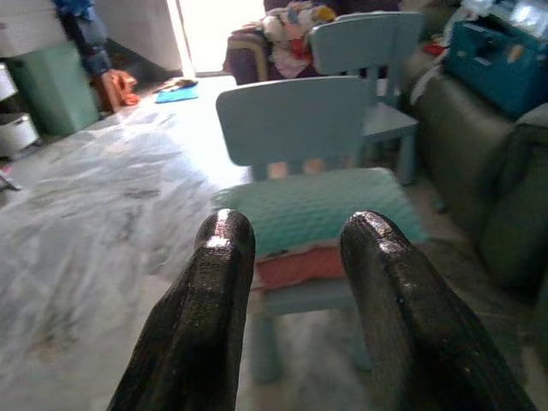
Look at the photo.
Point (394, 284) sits 6.9 cm from the camera.
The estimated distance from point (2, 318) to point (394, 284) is 152.7 cm.
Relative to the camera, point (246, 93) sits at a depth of 85.0 cm.
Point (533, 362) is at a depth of 89.9 cm.
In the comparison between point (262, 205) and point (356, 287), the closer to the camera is point (356, 287).
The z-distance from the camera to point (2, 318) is 119.0 cm.
